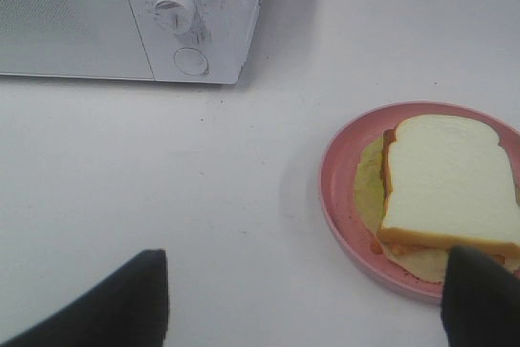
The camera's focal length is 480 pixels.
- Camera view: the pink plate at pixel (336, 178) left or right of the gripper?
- right
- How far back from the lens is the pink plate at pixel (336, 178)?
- 0.445m
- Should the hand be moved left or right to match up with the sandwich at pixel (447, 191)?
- right
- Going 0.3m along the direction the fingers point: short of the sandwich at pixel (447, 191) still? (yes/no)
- no
